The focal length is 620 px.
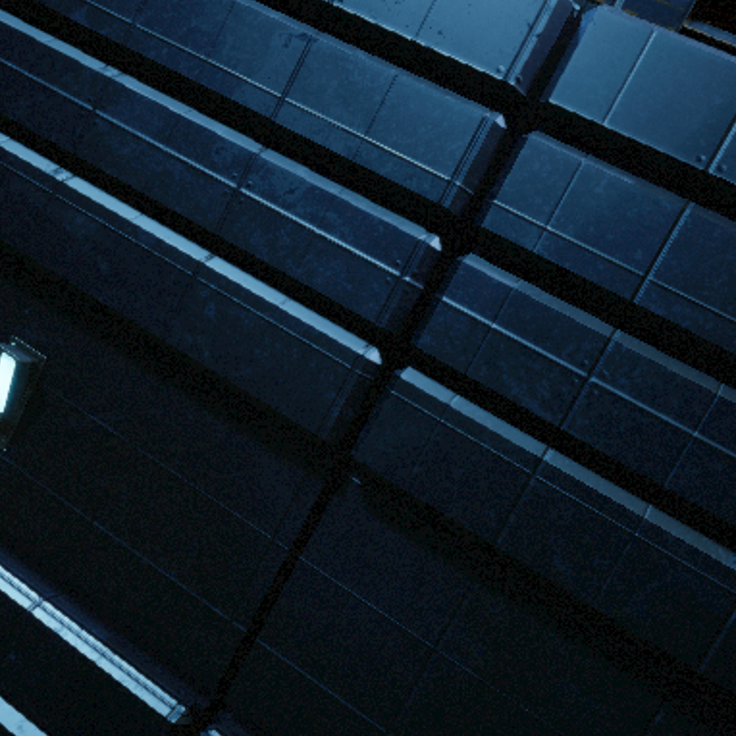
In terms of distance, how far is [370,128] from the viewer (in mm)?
4639

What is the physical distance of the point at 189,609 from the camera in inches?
202

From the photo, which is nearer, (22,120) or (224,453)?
(224,453)

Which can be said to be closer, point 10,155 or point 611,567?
point 611,567

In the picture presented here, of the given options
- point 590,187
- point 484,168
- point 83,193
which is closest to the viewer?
point 590,187

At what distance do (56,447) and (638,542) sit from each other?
4.80 metres

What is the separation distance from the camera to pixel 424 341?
14.3 feet

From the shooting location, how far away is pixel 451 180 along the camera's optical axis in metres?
4.38

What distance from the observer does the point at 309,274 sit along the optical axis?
186 inches

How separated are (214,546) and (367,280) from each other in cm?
244

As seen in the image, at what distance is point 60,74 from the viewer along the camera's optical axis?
5680 millimetres

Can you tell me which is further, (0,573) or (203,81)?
(0,573)

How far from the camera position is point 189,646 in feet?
16.7

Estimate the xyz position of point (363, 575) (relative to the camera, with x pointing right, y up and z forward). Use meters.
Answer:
(-0.02, -1.57, 4.61)

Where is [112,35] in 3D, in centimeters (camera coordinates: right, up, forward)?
(-198, 264, 552)

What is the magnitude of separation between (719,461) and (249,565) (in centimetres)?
355

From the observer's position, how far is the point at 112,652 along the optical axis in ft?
17.1

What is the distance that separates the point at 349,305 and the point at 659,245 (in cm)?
218

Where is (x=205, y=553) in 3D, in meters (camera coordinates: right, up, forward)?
(-1.27, -1.50, 5.11)

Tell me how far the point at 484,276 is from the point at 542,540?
185cm

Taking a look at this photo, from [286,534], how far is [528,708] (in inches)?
86.8

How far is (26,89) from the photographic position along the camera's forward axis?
5.80 meters

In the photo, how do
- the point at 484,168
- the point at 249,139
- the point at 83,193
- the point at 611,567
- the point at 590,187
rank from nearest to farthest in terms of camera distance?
the point at 611,567
the point at 590,187
the point at 484,168
the point at 249,139
the point at 83,193
